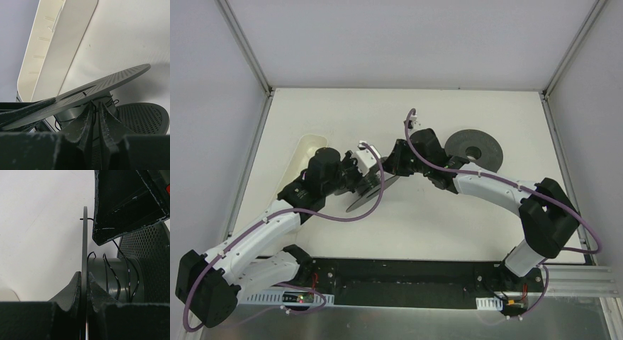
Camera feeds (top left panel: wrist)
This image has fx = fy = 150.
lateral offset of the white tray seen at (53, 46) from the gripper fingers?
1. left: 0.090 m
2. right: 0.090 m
1
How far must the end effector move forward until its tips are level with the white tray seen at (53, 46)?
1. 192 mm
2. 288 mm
1
